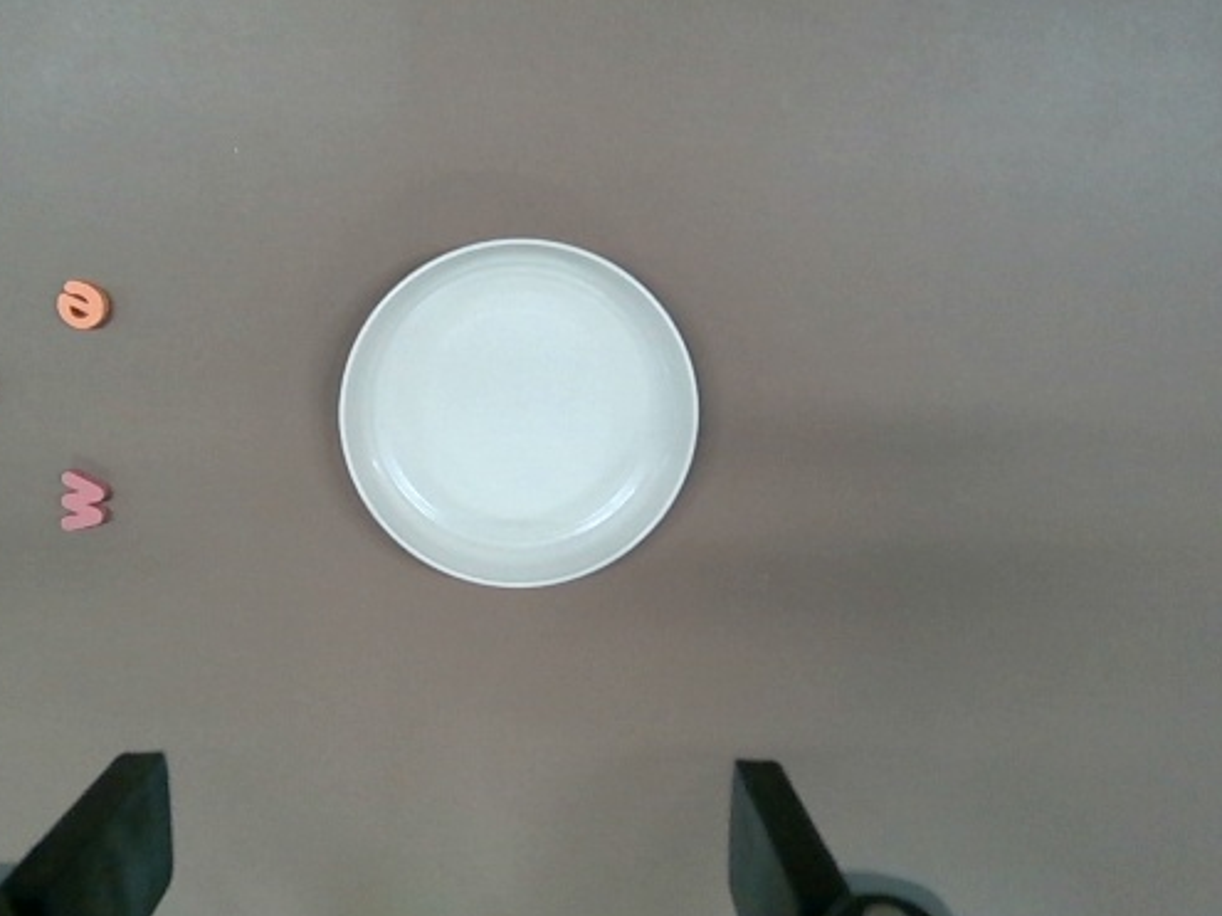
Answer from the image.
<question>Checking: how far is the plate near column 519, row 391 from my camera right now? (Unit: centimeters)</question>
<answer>54.6 centimeters</answer>
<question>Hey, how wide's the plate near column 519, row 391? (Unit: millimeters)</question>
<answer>198 millimeters</answer>
